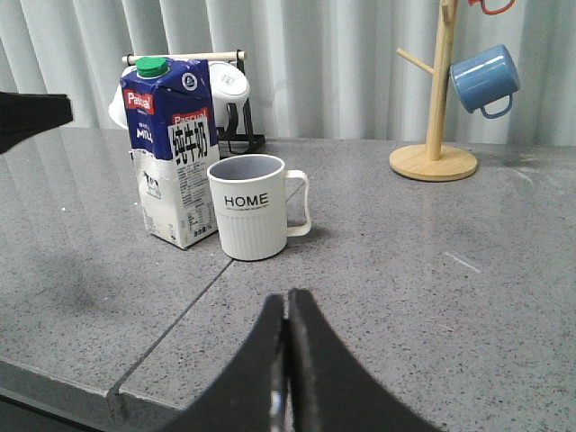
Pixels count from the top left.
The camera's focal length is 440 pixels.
**Question:** Is pixel (165, 86) nearer the camera than pixel (159, 341) is? True or false?
**Answer:** false

**Question:** Is pixel (319, 130) nearer the camera than pixel (248, 192) is? True or false?
**Answer:** false

**Question:** Is pixel (208, 123) nearer the camera than pixel (306, 84) is? True or false?
**Answer:** true

**Question:** What distance is pixel (370, 137) from the camera at? Report lengths in millimeters. A rough figure will do. Just the number.
**Answer:** 859

